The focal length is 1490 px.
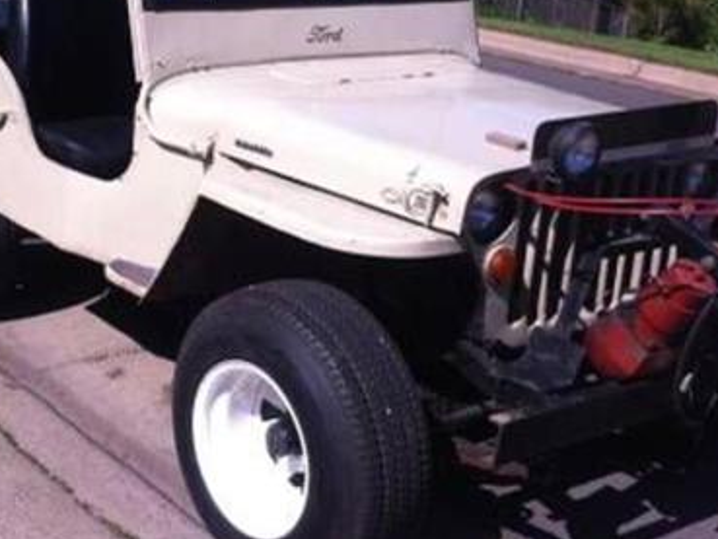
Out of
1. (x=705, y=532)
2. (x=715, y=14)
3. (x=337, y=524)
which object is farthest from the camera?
(x=715, y=14)

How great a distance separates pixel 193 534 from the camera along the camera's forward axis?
4.21 meters

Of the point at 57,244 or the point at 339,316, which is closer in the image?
the point at 339,316

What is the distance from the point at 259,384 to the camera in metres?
4.02

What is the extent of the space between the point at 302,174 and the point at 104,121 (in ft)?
4.98

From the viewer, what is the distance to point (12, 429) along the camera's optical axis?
189 inches

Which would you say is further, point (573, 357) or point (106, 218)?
point (106, 218)

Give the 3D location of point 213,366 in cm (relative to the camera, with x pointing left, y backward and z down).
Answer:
(40, -404, 26)

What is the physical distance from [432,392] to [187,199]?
0.91 metres

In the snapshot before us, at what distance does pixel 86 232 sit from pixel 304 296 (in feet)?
4.34

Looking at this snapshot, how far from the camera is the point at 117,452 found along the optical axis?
186 inches

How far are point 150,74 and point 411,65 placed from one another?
100 cm

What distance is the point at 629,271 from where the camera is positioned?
4209 mm

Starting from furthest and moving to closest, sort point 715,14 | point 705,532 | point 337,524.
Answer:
point 715,14 > point 705,532 > point 337,524

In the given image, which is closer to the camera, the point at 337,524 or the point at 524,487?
the point at 337,524

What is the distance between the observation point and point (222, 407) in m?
4.14

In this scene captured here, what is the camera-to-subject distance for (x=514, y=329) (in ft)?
13.0

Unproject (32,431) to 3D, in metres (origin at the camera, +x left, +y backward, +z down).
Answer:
(1.05, -4.79, 0.52)

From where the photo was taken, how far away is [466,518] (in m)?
4.49

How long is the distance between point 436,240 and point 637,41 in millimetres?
14499

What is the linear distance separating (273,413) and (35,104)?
180cm

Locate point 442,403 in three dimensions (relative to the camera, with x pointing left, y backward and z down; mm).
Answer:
(-219, -3966, 353)

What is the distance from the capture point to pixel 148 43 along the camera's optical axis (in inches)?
184
